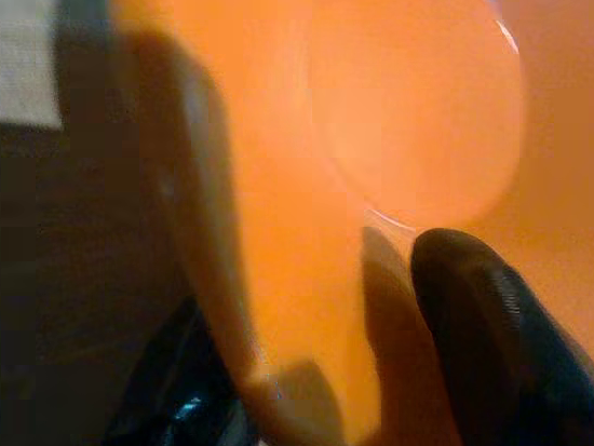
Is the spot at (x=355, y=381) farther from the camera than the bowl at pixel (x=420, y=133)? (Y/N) N
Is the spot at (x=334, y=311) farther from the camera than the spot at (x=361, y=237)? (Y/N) N
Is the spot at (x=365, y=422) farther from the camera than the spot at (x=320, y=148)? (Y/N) N
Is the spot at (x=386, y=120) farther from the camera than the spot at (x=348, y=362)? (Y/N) Y
